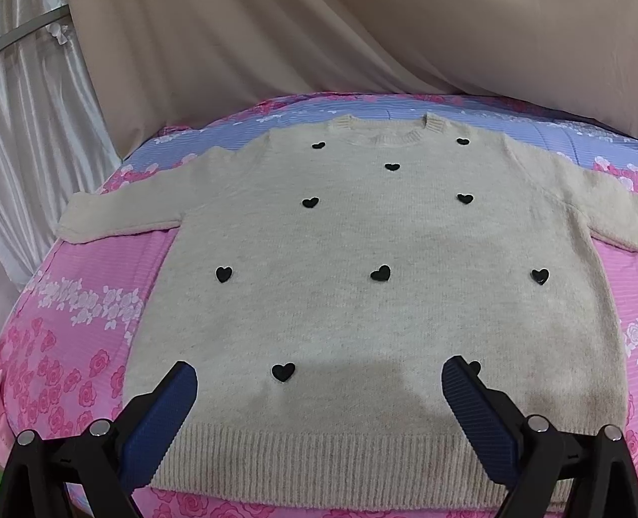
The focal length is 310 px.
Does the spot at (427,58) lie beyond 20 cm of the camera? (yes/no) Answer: Yes.
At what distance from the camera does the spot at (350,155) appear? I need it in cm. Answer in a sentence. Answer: It's roughly 42.6 cm from the lens.
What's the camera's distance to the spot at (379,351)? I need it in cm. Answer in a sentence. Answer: It's about 24.0 cm away.
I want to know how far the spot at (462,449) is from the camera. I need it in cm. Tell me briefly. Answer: Estimated at 17.6 cm.
